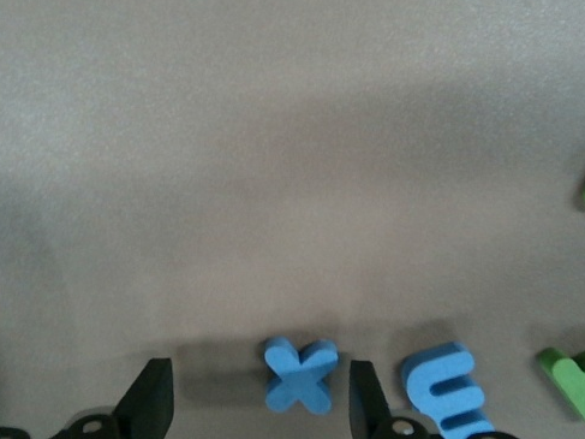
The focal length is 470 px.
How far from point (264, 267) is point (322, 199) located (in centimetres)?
2.9

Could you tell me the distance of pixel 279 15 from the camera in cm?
13.9

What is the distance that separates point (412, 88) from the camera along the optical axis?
0.469 feet

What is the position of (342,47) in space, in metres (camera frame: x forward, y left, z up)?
(0.141, -0.015, 0.052)

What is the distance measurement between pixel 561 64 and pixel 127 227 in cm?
14.5

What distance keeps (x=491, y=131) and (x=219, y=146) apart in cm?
8.5

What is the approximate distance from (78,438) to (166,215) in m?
0.068

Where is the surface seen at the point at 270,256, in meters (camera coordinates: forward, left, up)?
(0.153, 0.007, -0.012)

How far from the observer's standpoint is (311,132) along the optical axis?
14.6cm

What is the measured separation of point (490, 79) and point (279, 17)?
0.067m

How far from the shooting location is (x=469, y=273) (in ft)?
0.507

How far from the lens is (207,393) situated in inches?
6.40

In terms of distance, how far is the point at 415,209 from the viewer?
15.0cm

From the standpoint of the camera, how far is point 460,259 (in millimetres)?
153

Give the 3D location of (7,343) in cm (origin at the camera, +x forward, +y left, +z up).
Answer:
(15.8, 9.8, -4.3)

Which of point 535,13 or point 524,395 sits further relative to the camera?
point 524,395

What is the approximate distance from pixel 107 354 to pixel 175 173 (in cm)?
6.8

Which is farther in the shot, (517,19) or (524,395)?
(524,395)

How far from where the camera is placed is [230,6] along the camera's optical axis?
13.9 cm

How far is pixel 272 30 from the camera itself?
14.0cm
